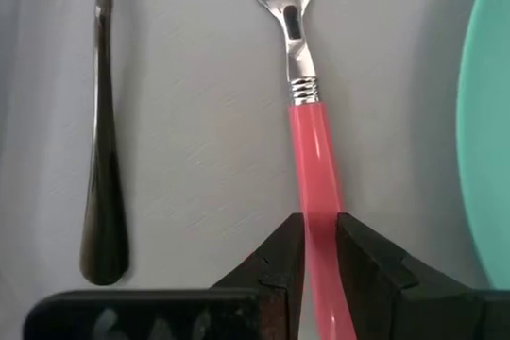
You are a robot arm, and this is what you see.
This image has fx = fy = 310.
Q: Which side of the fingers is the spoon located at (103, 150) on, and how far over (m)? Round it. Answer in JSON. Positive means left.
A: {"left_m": 0.09}
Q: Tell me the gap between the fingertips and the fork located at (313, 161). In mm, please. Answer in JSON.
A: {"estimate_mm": 24}
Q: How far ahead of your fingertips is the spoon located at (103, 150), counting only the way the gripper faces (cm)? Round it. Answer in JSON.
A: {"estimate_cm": 2}
